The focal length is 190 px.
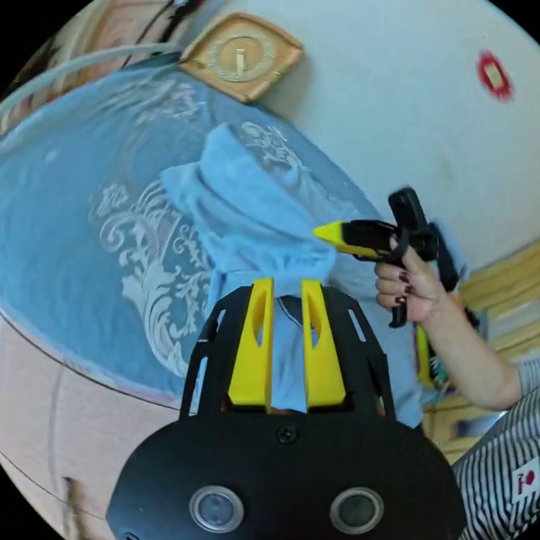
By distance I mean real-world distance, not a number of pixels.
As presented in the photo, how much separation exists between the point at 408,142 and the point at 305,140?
60.3cm

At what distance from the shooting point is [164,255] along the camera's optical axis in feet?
0.94

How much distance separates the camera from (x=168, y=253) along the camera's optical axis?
11.51 inches

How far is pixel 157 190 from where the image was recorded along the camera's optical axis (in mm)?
324

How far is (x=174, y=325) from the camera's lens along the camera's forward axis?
252 millimetres

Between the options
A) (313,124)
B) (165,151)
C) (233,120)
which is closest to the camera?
(165,151)

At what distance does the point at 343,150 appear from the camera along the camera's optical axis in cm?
96.4

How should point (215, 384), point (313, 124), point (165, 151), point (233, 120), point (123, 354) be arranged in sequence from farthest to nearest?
point (313, 124)
point (233, 120)
point (165, 151)
point (123, 354)
point (215, 384)

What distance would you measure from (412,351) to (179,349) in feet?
3.28

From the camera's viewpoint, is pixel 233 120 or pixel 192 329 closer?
pixel 192 329

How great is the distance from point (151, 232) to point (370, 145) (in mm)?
1168

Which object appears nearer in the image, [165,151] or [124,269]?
[124,269]

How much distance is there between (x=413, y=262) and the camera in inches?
7.88

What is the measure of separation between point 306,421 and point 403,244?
22.6 centimetres

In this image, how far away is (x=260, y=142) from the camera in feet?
2.06

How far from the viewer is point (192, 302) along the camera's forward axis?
0.28 meters

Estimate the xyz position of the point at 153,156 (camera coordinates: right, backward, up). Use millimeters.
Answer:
(-257, -347, 251)

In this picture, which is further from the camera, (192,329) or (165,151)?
(165,151)

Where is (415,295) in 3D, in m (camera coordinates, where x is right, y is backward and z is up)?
(0.195, -0.216, -0.030)

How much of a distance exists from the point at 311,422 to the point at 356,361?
0.111 ft

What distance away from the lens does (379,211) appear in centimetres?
121.8

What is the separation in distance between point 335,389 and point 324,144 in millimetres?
1212

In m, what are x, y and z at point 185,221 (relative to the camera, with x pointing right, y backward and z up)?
(-0.154, -0.334, 0.089)
